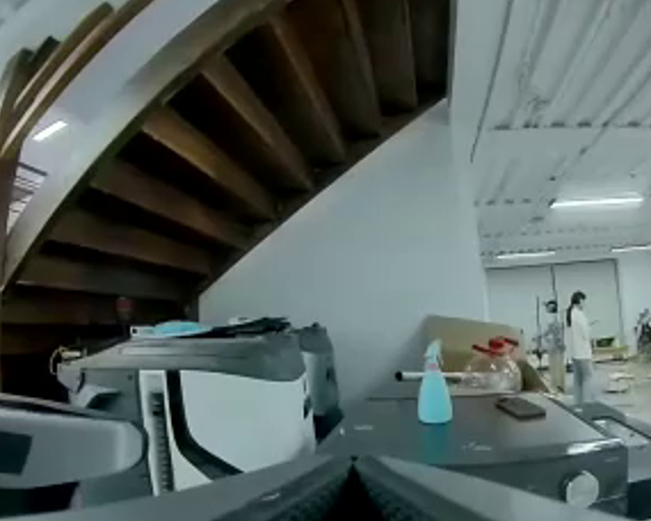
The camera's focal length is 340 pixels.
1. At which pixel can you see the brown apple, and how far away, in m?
No brown apple in view, so I can't say.
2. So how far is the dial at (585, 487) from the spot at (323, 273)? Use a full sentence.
Going straight from the dial at (585, 487) to the spot at (323, 273) covers 1.83 m.
